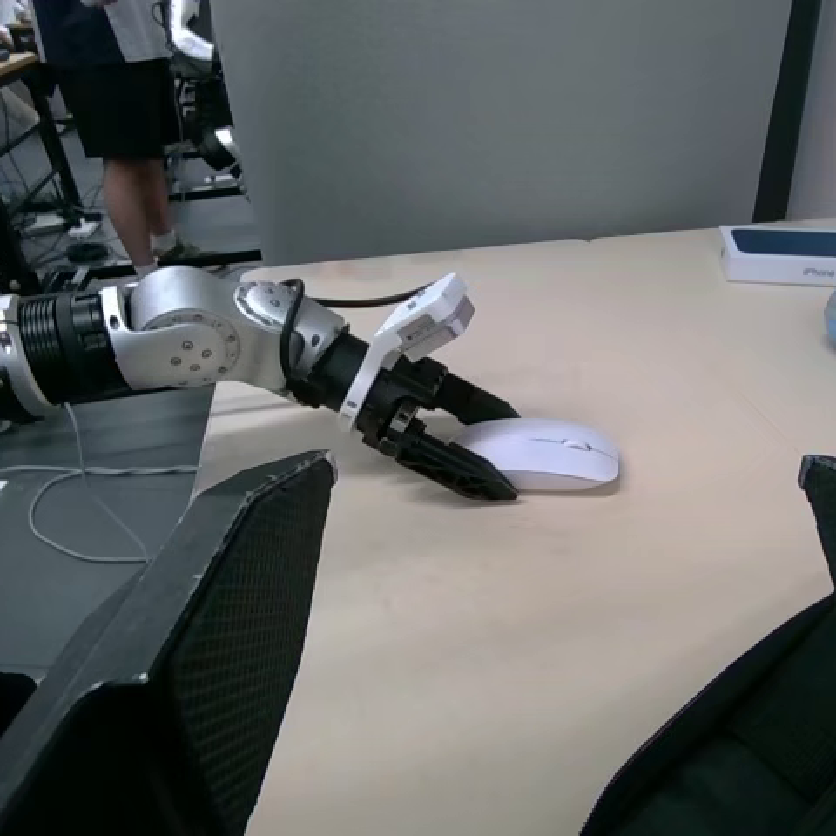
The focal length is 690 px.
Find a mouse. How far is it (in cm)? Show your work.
Pixel: (540, 453)
Edges: (476, 454), (619, 454)
Size in pixels = 619 − 476 = 143 px
True size ≈ 8.9 cm
Distance = focal length × true size ÷ size in pixels = 690 × 8.9 ÷ 143 = 42.9 cm
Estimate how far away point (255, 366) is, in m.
0.395
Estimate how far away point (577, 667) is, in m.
0.302
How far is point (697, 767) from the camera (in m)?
0.234
